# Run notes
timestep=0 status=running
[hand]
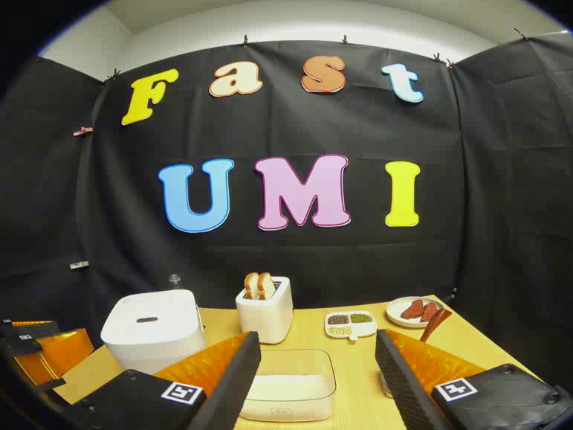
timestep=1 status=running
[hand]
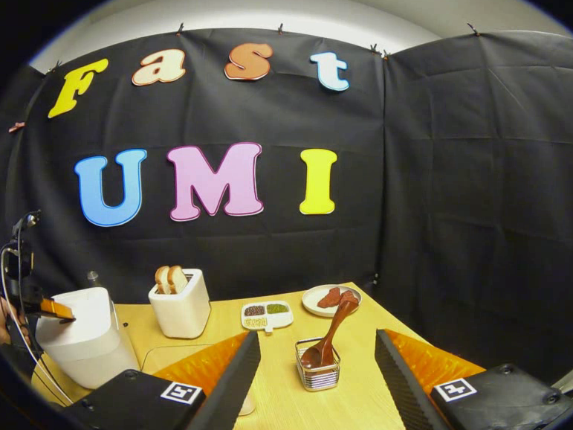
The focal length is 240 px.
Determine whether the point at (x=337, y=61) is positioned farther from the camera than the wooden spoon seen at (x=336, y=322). yes
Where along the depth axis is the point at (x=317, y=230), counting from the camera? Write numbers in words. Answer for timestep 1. forty-one inches
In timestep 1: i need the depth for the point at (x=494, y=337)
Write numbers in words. twenty-one inches
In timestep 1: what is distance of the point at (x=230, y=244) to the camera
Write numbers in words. thirty-six inches
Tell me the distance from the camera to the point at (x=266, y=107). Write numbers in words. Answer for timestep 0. thirty-five inches
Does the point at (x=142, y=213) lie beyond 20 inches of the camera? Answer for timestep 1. yes
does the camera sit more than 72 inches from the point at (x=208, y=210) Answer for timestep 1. no
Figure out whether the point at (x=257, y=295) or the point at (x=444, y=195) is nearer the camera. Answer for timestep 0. the point at (x=257, y=295)
